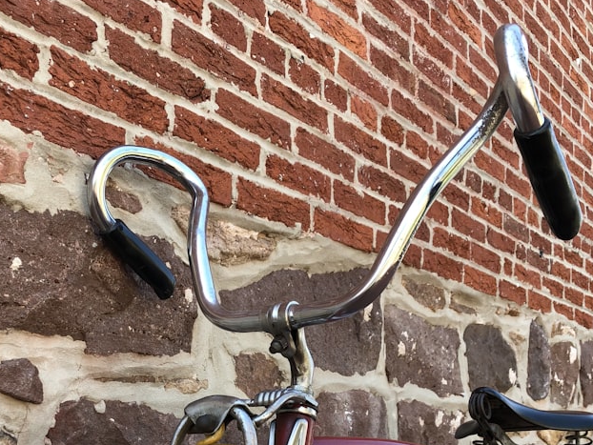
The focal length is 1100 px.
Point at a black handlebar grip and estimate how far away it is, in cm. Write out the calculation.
Pixel: (550, 180)
Opposite edges: (533, 131), (571, 239)
Span in the image = √((571 − 533)² + (239 − 131)²) = 114 px
True span ≈ 11.4 cm
Distance from the camera = focal length × true span / span in the image = 1100 × 11.4 / 114 = 110.0 cm
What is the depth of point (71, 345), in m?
1.204
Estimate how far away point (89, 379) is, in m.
1.220
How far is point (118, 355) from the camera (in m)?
1.256
